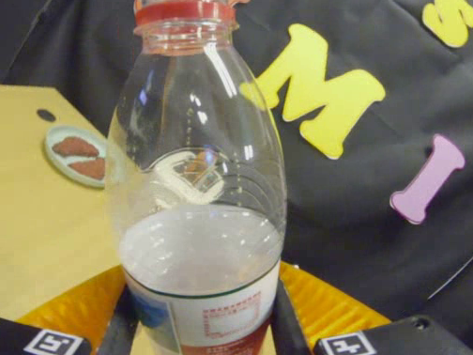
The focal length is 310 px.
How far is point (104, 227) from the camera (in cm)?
54.2
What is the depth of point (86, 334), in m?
0.08
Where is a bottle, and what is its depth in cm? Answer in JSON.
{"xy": [196, 176], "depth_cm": 8.9}
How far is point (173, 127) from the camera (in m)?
0.09
